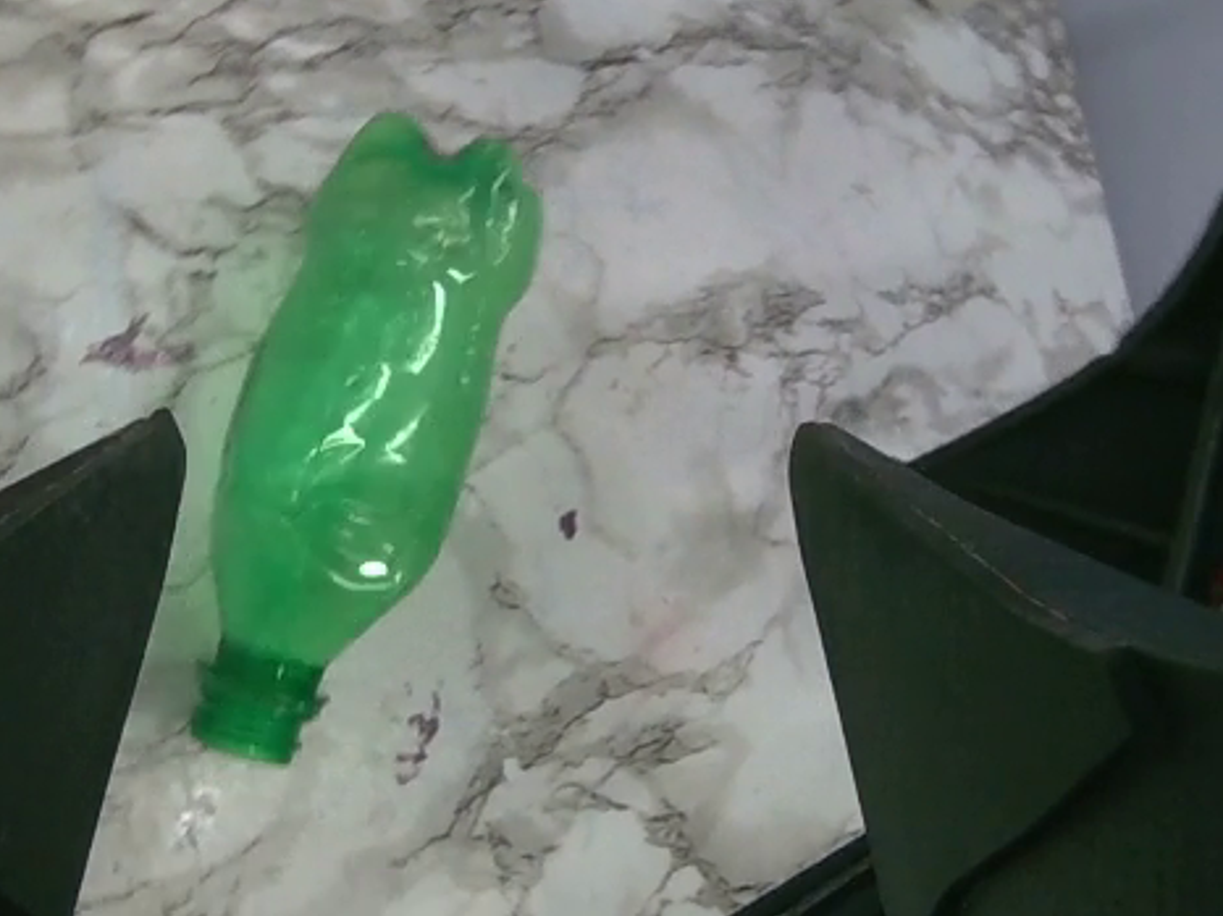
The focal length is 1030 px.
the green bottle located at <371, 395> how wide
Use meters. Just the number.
0.058
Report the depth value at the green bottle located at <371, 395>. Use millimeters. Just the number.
246
